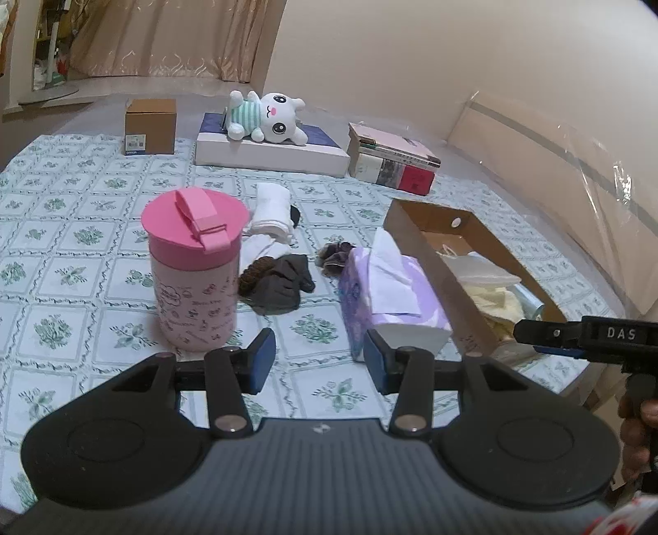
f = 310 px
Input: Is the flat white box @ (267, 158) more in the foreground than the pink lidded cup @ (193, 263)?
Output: no
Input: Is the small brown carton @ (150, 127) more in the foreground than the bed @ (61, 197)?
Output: no
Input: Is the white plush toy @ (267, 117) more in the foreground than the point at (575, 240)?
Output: yes
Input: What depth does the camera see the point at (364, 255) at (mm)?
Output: I'd estimate 372 mm.
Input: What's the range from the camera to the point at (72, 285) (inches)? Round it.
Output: That's 11 in.
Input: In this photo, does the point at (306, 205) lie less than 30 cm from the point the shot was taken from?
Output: no
